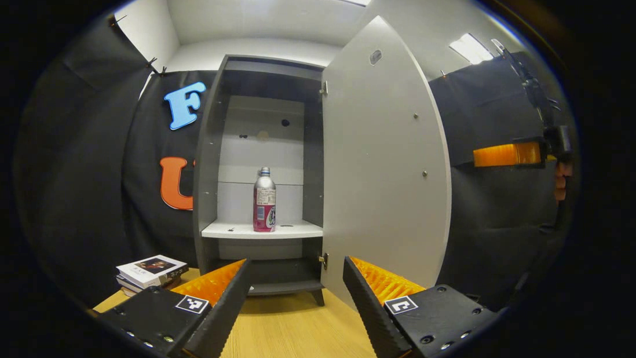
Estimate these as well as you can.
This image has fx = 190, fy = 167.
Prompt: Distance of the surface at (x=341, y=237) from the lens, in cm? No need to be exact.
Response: I'd say 42 cm.

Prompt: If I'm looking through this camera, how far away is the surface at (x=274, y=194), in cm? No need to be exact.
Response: 49 cm or so.

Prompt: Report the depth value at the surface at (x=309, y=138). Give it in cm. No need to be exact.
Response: Looks like 72 cm.

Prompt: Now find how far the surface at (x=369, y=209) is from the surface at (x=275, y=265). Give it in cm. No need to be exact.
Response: Close to 46 cm.

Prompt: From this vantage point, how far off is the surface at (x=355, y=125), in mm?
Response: 392 mm from the camera.

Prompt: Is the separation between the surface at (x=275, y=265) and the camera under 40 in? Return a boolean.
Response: True

